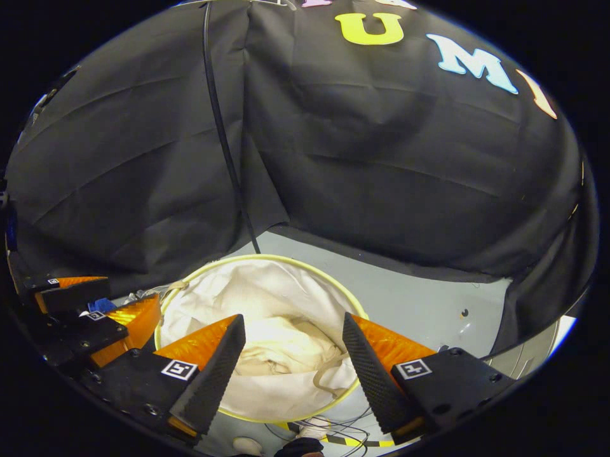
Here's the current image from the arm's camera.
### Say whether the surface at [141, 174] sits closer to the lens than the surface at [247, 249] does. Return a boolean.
True

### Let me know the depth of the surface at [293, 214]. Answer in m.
~1.062 m

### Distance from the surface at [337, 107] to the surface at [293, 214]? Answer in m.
~0.636 m

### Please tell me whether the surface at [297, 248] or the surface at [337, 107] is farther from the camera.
The surface at [297, 248]

